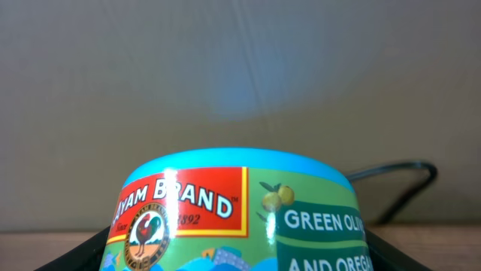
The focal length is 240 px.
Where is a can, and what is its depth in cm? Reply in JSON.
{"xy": [243, 209], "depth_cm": 4.7}
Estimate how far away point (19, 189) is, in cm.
31.9
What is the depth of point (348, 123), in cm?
16.9
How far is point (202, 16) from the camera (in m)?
0.15
